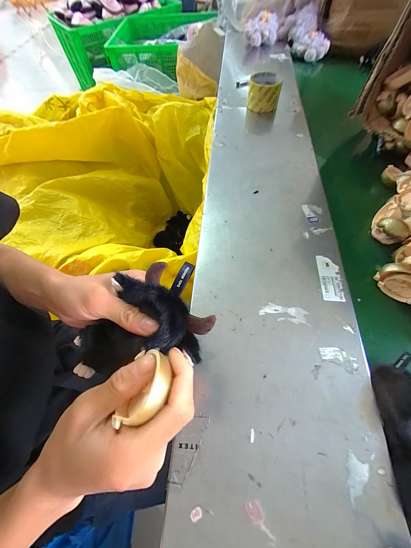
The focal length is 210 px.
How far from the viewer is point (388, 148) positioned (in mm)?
503

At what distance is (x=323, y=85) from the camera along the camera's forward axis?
739 mm

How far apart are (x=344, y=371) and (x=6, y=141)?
43.16 inches

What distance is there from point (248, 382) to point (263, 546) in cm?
13.9

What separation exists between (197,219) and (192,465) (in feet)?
1.723

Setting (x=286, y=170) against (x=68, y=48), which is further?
(x=68, y=48)

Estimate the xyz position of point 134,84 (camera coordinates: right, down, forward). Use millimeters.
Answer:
(-303, -808, 877)

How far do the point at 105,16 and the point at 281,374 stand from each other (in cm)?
235.5

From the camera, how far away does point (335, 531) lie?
19.9cm

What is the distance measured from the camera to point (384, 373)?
262 millimetres

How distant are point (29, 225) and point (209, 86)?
0.846 metres

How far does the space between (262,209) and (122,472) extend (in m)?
0.402

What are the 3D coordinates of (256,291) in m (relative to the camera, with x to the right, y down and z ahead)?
(0.080, 0.027, 0.320)

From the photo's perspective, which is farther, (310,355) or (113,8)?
(113,8)

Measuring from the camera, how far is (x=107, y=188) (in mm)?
744

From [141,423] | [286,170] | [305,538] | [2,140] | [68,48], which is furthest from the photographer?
[68,48]

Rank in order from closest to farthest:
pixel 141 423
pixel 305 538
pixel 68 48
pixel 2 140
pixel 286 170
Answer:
1. pixel 141 423
2. pixel 305 538
3. pixel 286 170
4. pixel 2 140
5. pixel 68 48

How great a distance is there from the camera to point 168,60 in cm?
121.0

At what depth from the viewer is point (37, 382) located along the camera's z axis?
0.286 metres

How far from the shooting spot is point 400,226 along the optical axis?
353mm

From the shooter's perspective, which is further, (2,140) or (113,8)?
(113,8)

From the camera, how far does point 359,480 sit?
0.216 meters

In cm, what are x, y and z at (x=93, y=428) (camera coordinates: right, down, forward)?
(-7.7, 10.6, 14.1)
